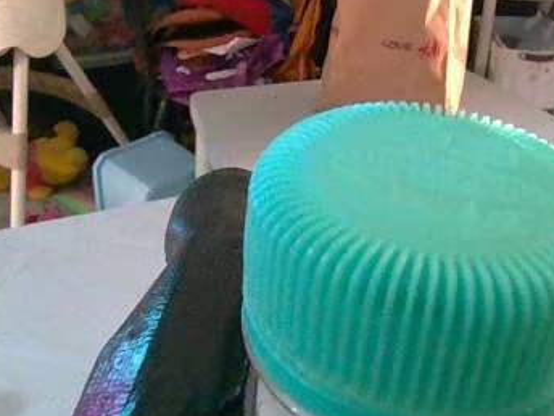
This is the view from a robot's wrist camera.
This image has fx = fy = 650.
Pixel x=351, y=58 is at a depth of 1.185 meters.
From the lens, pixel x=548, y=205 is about 0.061 meters away.
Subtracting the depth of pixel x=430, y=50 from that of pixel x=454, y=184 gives -1.040 meters.
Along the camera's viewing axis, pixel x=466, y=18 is 1.158 meters out.
